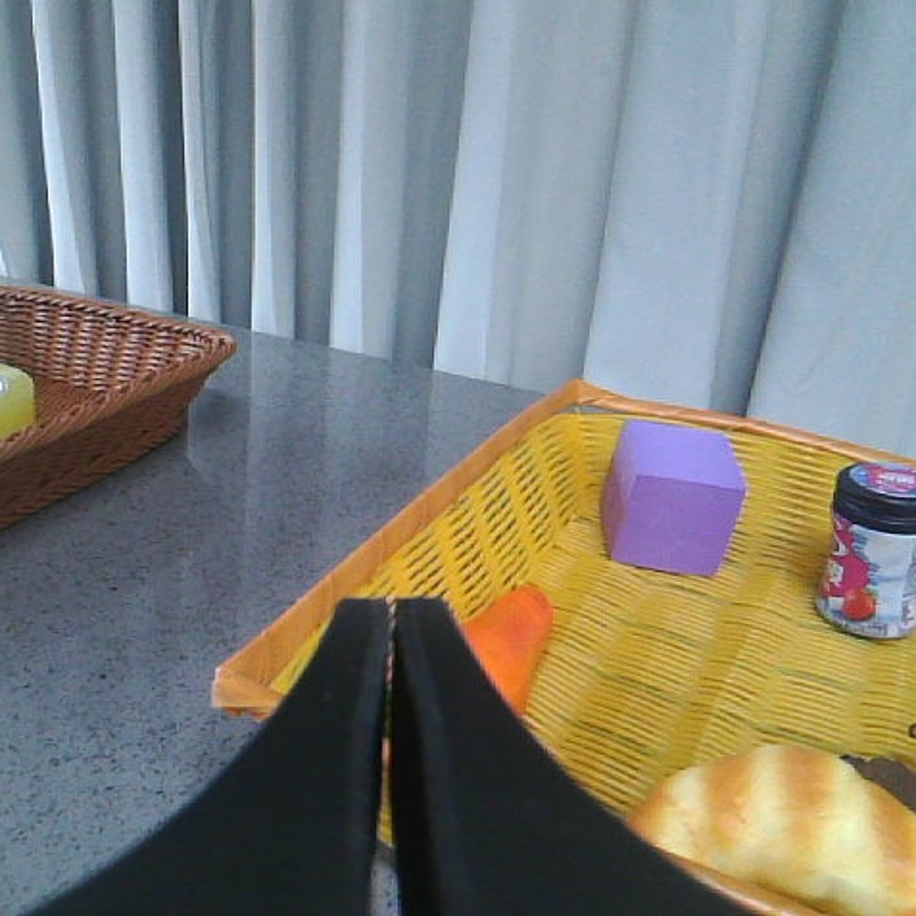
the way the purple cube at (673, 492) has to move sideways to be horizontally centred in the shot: left.
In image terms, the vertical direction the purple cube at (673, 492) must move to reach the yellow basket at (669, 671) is down.
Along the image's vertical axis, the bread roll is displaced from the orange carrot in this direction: down.
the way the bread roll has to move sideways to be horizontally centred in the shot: left.
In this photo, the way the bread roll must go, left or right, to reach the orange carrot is left.
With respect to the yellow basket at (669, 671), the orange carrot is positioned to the left in the frame.
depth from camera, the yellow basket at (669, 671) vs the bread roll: farther
